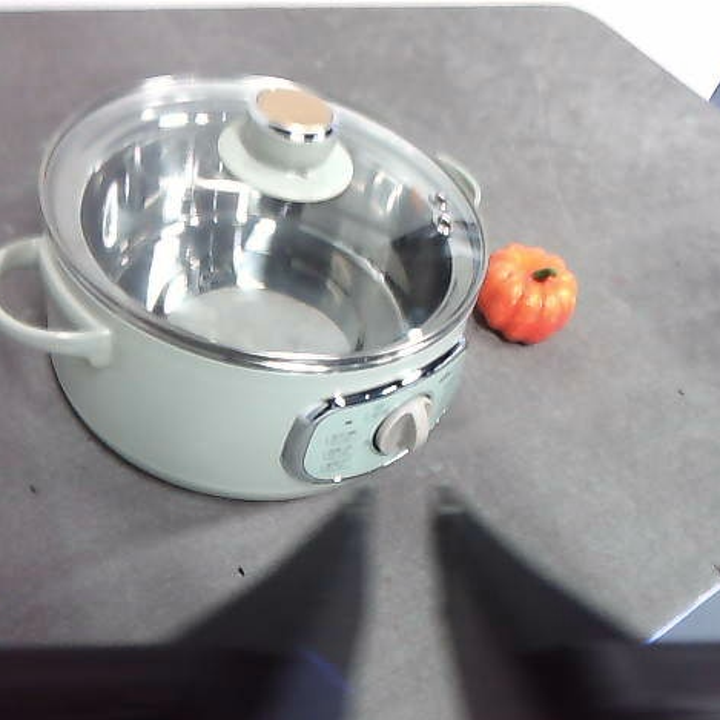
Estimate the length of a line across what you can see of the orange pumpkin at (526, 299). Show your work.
Physical size: about 8.1 cm
Endpoints: (514, 341), (542, 249)
Size in pixels = sqrt((542 - 514)^2 + (341 - 249)^2) = 96 px
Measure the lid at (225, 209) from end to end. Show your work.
Physical size: about 23.6 cm
Endpoints: (62, 133), (461, 320)
Size in pixels = sqrt((461 - 62)^2 + (320 - 133)^2) = 441 px
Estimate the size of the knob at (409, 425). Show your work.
Physical size: about 3.6 cm
Endpoints: (376, 448), (431, 412)
Size in pixels = sqrt((431 - 376)^2 + (448 - 412)^2) = 66 px
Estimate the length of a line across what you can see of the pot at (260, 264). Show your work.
Physical size: about 21.7 cm
Endpoints: (147, 470), (333, 105)
Size in pixels = sqrt((333 - 147)^2 + (470 - 105)^2) = 410 px
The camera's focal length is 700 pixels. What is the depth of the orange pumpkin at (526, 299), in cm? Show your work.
Depth = focal length * physical size / size in pixels = 700 * 8.1 / 96 = 59.1 cm
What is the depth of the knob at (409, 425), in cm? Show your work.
Depth = focal length * physical size / size in pixels = 700 * 3.6 / 66 = 38.2 cm
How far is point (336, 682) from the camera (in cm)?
10.0
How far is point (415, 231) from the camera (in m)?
0.452
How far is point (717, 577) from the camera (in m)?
0.472
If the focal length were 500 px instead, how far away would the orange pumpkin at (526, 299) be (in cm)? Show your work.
Depth = focal length * physical size / size in pixels = 500 * 8.1 / 96 = 42.2 cm
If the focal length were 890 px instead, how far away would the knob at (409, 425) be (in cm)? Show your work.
Depth = focal length * physical size / size in pixels = 890 * 3.6 / 66 = 48.5 cm
